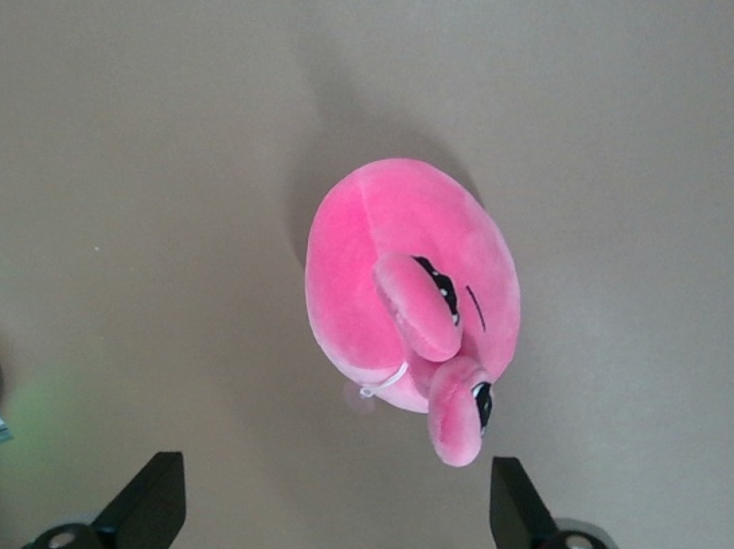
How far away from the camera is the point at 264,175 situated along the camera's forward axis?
0.440 m

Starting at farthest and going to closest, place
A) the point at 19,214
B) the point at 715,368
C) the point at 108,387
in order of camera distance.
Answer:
the point at 108,387 > the point at 19,214 > the point at 715,368

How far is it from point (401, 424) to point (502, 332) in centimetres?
19.2

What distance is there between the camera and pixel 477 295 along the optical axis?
0.325 metres

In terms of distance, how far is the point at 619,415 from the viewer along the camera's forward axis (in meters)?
0.465

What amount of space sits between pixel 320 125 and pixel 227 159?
8.5 centimetres

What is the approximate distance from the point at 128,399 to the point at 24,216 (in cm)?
20.2

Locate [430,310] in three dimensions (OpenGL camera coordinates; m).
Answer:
(0.031, -0.018, -0.257)

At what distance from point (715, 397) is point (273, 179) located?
428mm

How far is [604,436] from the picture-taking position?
47.4 cm

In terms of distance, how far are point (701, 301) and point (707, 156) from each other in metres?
0.118

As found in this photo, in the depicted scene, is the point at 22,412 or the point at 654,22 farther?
the point at 22,412

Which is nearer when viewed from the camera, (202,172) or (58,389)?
(202,172)

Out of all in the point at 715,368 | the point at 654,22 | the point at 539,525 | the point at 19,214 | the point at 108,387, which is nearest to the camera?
the point at 539,525

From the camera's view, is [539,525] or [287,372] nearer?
[539,525]

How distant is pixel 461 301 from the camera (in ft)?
1.041

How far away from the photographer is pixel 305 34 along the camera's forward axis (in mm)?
401

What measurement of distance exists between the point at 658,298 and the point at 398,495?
31.0 centimetres

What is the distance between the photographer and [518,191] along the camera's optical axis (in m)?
0.416

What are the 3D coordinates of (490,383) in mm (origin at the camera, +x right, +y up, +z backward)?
(73, -65, -306)

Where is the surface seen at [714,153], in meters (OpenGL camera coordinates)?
(0.260, 0.091, -0.388)

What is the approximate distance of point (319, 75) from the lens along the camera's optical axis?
0.409 metres

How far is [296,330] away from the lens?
1.581ft
